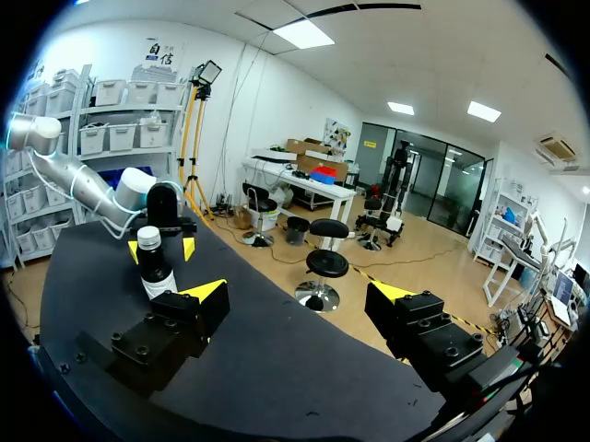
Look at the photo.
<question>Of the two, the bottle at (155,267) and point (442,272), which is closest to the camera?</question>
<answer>bottle at (155,267)</answer>
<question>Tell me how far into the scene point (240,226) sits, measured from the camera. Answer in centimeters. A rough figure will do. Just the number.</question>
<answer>210</answer>
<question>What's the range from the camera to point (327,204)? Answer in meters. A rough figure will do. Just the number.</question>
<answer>3.34</answer>
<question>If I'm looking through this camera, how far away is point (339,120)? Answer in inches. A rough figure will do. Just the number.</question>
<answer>133</answer>
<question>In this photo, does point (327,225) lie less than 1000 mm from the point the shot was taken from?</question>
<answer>no</answer>
